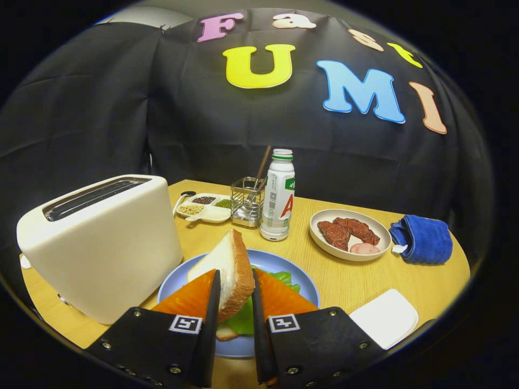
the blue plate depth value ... 251 millimetres.
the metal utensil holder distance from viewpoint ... 408 millimetres.
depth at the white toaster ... 132 millimetres.
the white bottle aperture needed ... 54 millimetres.
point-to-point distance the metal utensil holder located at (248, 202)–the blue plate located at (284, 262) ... 194 millimetres.
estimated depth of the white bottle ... 317 millimetres.
